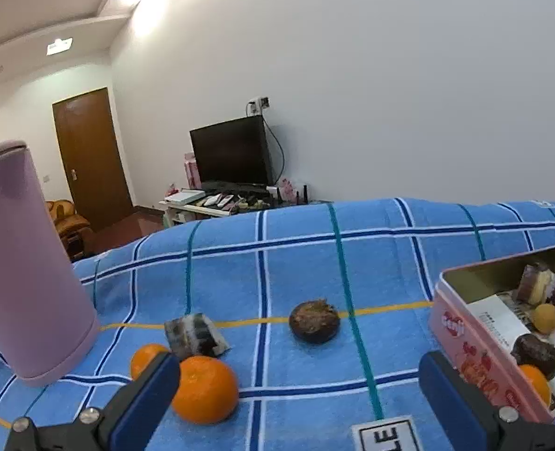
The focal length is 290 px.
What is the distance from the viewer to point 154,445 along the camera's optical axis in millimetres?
132

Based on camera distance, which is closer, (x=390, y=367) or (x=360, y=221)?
(x=390, y=367)

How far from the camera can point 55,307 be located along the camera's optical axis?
0.21m

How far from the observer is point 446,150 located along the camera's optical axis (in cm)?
107.3

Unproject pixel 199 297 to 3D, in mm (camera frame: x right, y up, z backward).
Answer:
(-79, -70, -274)

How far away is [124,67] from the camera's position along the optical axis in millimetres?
3033

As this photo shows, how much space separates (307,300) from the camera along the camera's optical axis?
0.26 meters

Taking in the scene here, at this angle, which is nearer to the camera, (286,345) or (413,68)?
(286,345)

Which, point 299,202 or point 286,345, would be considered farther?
point 299,202

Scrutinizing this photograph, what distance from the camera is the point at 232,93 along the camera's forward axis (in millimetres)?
1872

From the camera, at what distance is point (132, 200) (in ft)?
13.66

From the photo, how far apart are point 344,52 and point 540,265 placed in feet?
4.57

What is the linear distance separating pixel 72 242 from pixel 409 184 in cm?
322.1

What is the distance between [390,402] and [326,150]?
1.50m

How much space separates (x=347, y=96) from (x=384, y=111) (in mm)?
213

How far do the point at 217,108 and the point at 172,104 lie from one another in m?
0.76

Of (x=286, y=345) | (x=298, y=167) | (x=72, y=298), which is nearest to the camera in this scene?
(x=286, y=345)

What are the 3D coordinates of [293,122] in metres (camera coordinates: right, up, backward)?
(0.087, 0.608, -1.614)

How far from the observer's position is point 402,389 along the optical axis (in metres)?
0.15

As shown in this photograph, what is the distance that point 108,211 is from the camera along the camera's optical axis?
3.86m

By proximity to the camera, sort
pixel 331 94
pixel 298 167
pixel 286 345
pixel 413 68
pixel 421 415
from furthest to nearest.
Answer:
pixel 298 167 → pixel 331 94 → pixel 413 68 → pixel 286 345 → pixel 421 415

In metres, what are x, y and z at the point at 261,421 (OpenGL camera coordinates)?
(-0.012, -0.122, -0.150)

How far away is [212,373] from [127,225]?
4.09 m
